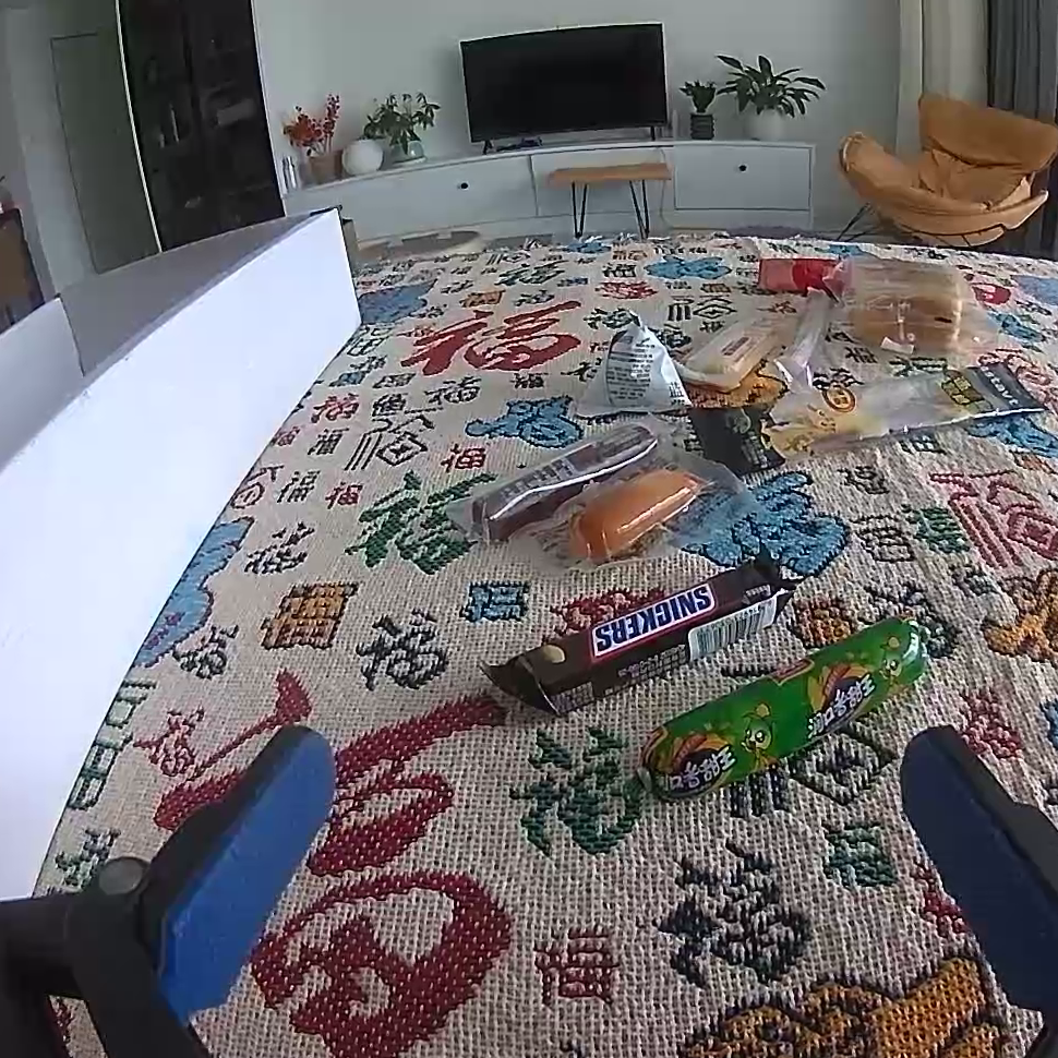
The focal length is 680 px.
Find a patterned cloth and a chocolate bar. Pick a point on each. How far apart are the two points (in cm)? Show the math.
Patterned cloth: pixel (746, 976), depth ≈ 13.8 cm
Chocolate bar: pixel (686, 626), depth ≈ 21.0 cm
Gap in the image plane ≈ 8.0 cm
Depth gap = 21.0 - 13.8 = 7.2 cm
Distance = sqrt(gap in the image plane^2 + depth gap^2) = sqrt(8.0^2 + 7.2^2) = 10.8 cm
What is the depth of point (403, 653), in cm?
22.9
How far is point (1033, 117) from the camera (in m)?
1.881
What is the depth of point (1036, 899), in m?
0.060
